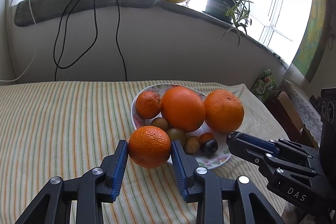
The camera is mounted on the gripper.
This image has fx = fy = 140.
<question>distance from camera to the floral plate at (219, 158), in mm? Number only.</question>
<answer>174</answer>
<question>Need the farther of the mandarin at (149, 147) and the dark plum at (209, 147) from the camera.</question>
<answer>dark plum</answer>
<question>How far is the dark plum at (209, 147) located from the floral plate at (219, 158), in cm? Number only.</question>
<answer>2.4</answer>
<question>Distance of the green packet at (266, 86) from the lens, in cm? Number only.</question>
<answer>63.4</answer>
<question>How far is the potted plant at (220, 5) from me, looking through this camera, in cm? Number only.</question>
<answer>41.1</answer>
